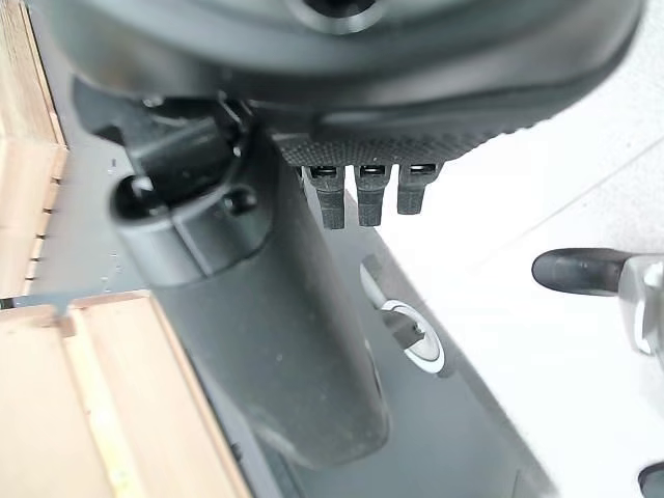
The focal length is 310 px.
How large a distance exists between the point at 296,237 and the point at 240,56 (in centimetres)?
3.1

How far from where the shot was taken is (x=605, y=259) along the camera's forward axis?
41.5 cm

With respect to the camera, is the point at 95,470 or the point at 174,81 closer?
the point at 174,81

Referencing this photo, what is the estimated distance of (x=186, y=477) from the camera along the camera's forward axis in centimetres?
23.6

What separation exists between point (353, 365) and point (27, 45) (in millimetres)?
649

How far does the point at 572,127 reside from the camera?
1.419ft

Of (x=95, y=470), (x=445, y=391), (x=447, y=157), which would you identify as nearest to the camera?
(x=447, y=157)

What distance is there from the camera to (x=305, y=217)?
0.220 feet

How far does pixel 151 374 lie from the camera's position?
26.7 cm

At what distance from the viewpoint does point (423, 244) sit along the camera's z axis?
543mm

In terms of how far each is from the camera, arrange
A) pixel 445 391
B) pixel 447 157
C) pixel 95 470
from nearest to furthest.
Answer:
pixel 447 157
pixel 95 470
pixel 445 391

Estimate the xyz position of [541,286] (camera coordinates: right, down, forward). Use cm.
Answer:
(31.2, 4.3, 46.5)

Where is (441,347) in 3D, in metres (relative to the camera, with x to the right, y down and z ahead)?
(0.187, 0.150, 0.526)

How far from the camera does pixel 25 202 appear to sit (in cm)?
39.2

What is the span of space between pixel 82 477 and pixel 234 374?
0.240m

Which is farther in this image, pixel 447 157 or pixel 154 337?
pixel 154 337

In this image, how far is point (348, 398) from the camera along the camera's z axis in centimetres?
8.2

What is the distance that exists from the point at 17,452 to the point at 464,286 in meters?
0.534

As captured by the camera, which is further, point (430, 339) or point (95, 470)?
point (430, 339)

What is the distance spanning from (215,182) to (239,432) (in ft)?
0.856

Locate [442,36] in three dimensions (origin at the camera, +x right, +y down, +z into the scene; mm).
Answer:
(15, -30, 43)

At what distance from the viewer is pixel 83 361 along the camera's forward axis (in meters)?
0.253
